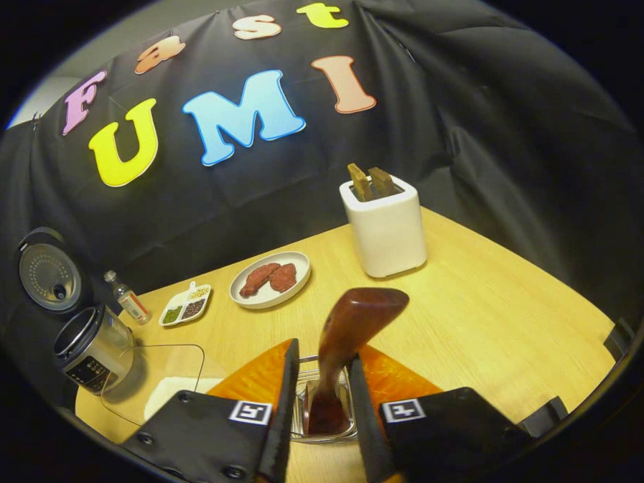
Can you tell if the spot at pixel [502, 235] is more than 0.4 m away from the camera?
Yes.

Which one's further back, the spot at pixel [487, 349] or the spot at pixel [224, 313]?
The spot at pixel [224, 313].

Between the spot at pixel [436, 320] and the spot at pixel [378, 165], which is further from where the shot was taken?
The spot at pixel [378, 165].

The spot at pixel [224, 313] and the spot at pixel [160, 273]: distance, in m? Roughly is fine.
Around 0.50 m.

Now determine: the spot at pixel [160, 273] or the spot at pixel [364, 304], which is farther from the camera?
The spot at pixel [160, 273].

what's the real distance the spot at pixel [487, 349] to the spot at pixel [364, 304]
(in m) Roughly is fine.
Around 0.26 m.

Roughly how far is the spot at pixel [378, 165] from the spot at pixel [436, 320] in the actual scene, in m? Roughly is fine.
Around 0.70 m.

